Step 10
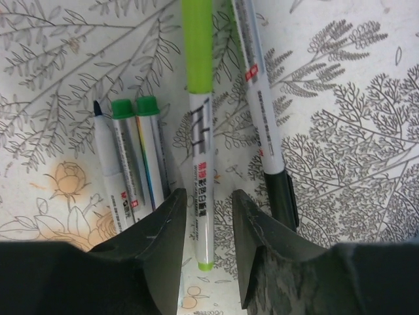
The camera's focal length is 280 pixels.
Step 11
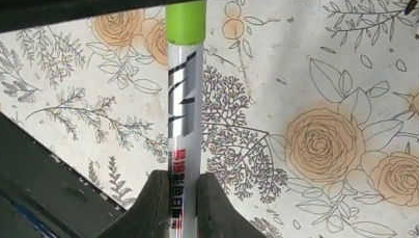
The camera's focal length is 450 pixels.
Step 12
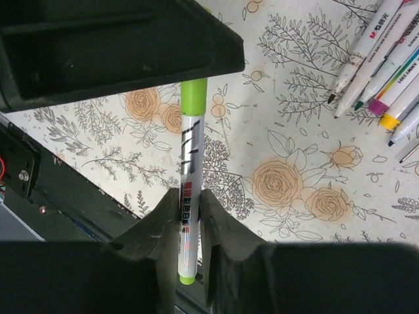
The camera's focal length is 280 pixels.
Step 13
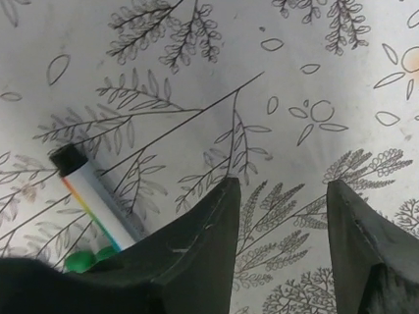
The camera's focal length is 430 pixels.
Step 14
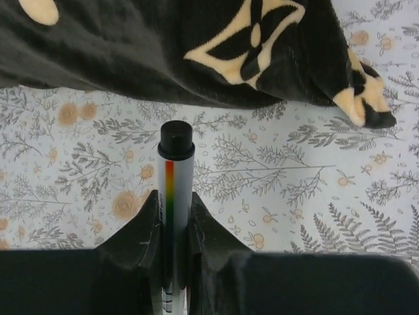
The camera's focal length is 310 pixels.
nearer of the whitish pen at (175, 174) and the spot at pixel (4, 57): the whitish pen at (175, 174)
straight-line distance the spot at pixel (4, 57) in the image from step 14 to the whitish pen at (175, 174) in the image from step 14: 392 millimeters
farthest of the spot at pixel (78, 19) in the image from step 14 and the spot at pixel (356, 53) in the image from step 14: the spot at pixel (356, 53) in the image from step 14
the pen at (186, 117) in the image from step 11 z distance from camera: 129 millimeters
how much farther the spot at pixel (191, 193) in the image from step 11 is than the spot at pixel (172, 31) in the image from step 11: 21 millimeters
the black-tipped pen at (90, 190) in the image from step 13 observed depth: 148 millimeters
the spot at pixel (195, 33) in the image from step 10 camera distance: 110 millimeters
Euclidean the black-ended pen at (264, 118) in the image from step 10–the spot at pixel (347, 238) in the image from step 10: 92 millimeters
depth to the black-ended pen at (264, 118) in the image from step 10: 127 millimeters
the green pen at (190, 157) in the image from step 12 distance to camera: 129 millimeters
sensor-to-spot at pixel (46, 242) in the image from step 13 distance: 169 millimeters
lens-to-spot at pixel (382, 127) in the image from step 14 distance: 321 millimeters
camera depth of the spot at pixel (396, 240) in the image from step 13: 84 millimeters
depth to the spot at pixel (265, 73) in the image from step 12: 224 millimeters
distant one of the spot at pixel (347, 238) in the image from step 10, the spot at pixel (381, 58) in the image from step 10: the spot at pixel (347, 238) in the image from step 10
